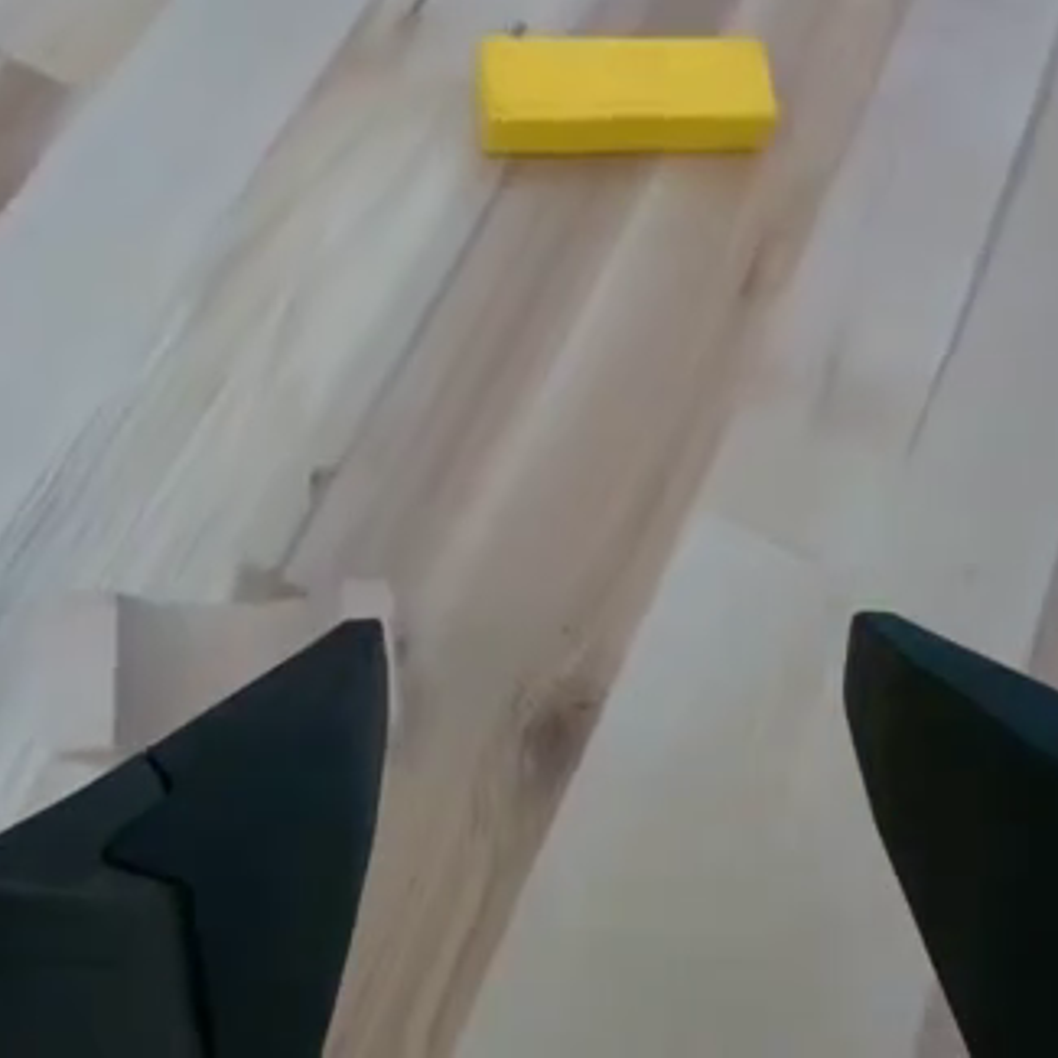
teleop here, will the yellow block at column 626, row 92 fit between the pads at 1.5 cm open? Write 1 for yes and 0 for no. 0
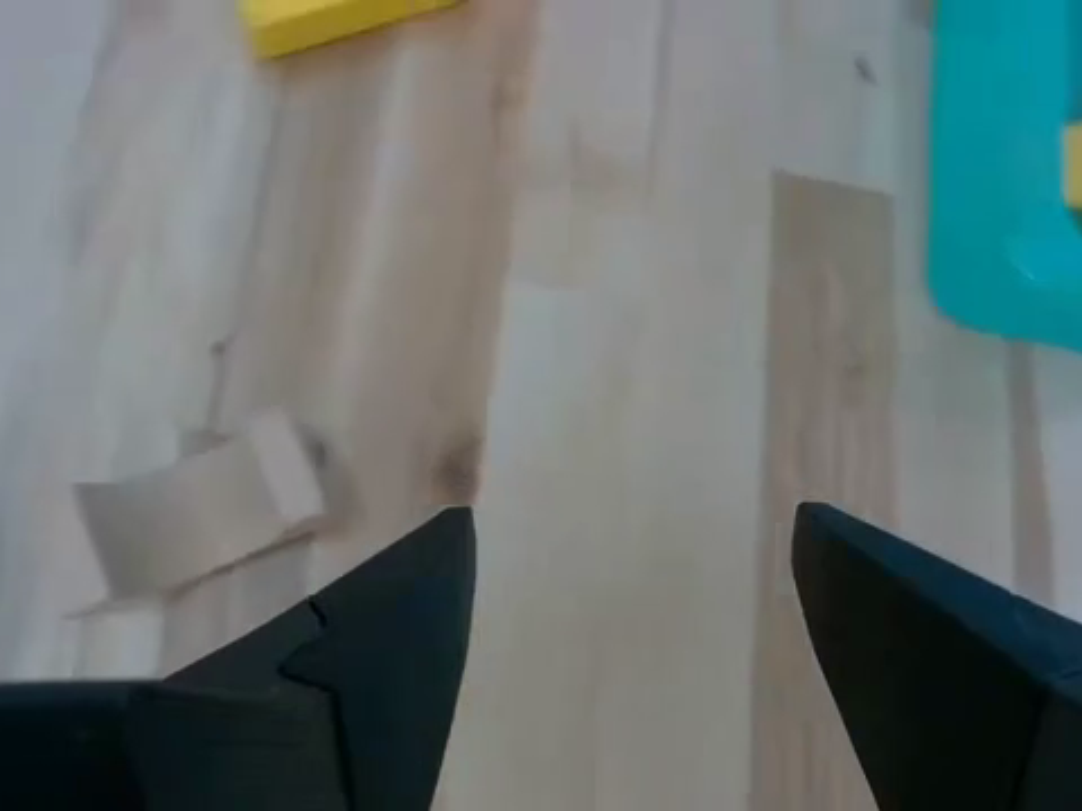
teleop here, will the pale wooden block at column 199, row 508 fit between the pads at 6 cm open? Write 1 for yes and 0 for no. 1
